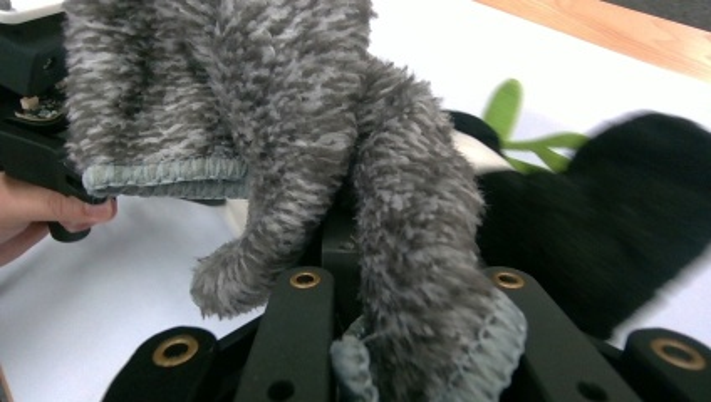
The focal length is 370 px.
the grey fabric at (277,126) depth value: 10.6 cm
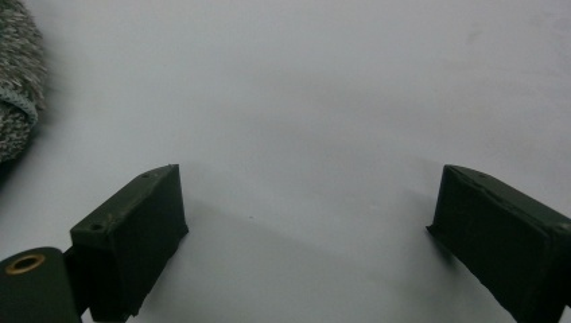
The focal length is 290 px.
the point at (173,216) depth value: 9.0 cm
